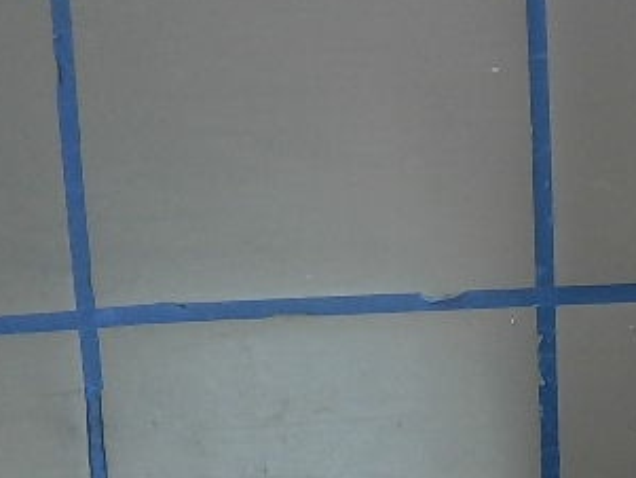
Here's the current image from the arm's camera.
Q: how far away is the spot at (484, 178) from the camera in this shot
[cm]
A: 50.1
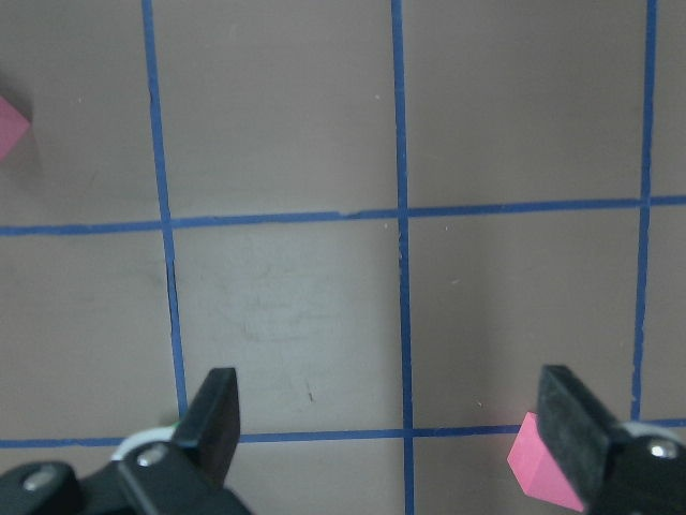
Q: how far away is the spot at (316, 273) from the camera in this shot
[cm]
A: 51.2
